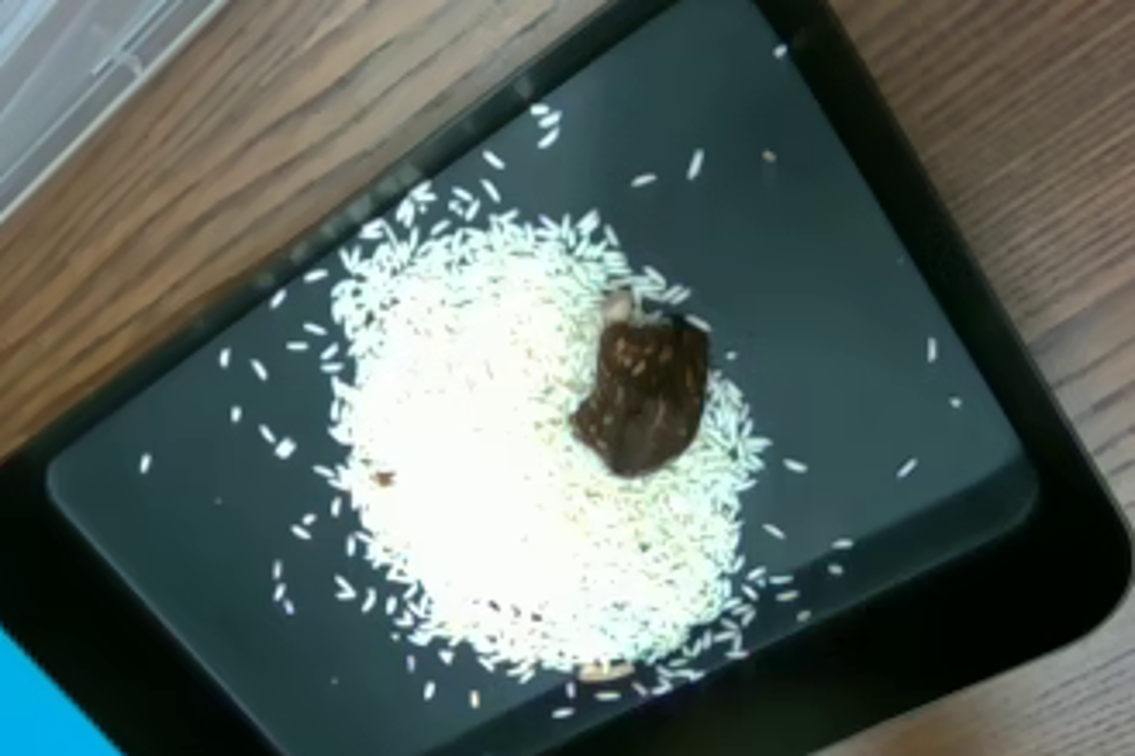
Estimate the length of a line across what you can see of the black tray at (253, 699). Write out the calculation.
Actual size: about 27.4 cm
Edge pixels: (113, 738), (962, 249)
Size in pixels = sqrt((962 - 113)^2 + (738 - 249)^2) = 980 px
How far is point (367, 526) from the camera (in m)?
0.335
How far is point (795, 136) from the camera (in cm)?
26.9
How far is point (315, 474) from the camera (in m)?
0.330
